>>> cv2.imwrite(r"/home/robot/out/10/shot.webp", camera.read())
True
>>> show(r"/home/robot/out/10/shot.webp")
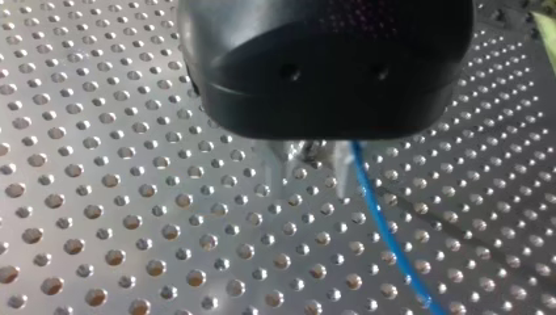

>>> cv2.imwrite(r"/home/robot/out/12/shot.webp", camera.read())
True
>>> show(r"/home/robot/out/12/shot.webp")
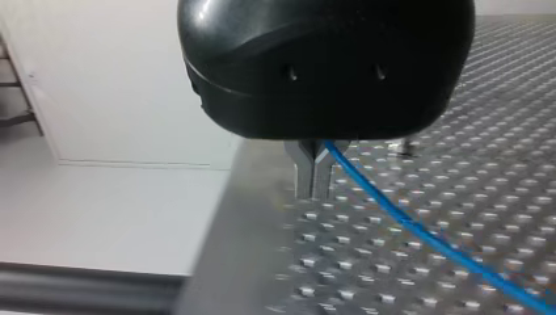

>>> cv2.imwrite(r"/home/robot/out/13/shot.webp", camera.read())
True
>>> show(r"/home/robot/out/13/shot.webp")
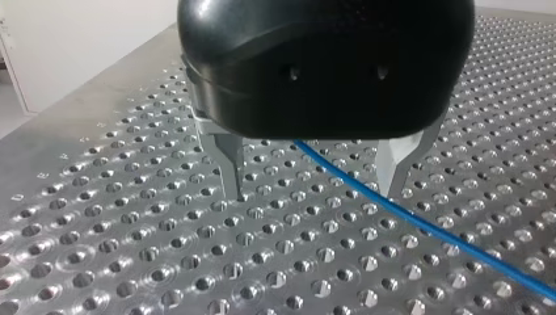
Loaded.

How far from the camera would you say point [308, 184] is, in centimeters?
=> about 24 cm
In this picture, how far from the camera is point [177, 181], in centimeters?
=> about 23 cm
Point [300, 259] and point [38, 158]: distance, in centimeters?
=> about 17 cm
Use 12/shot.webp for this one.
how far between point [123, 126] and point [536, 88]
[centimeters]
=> about 134 cm
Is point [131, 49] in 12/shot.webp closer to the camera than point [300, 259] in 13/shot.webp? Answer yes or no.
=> no
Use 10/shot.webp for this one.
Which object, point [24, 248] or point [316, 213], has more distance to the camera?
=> point [316, 213]
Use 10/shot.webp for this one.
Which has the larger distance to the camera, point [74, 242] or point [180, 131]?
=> point [180, 131]
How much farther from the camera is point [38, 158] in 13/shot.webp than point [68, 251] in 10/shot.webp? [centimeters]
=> 5 cm
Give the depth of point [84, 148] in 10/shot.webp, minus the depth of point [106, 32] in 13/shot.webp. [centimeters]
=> -105 cm
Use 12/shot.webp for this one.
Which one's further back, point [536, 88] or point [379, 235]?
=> point [536, 88]
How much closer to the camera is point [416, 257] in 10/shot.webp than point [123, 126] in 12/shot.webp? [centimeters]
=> 123 cm
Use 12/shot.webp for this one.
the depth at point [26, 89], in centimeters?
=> about 142 cm
